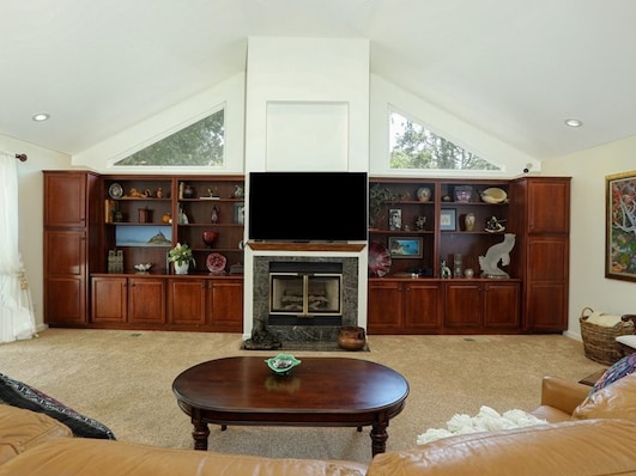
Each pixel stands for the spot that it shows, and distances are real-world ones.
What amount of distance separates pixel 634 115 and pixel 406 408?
3.82 metres

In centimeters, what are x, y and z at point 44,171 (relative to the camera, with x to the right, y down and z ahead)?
(-374, -91, 506)

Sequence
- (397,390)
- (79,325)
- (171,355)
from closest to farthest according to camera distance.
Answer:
(397,390) < (171,355) < (79,325)

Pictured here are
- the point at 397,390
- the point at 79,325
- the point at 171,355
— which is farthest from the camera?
the point at 79,325

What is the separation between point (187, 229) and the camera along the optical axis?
5767mm

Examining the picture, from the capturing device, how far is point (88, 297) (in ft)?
16.9

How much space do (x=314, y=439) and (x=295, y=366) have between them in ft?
1.59

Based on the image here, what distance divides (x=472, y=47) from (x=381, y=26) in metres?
1.02

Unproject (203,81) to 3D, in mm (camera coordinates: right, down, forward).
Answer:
(-1653, -2242, 5353)

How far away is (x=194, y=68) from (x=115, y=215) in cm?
247

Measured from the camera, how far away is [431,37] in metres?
4.17

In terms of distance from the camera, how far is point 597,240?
4.81 m

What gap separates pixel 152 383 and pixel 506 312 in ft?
14.6

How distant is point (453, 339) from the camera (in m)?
5.03

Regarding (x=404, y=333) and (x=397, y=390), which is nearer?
(x=397, y=390)

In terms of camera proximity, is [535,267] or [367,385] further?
[535,267]

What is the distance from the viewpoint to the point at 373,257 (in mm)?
5391

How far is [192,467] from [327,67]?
4768 millimetres

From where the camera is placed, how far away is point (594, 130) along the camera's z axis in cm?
455

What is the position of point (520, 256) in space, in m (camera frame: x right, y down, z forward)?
(2.78, 0.25, 5.30)

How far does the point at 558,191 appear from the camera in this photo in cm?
518

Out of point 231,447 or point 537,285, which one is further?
point 537,285

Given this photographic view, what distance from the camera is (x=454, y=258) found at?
567 cm
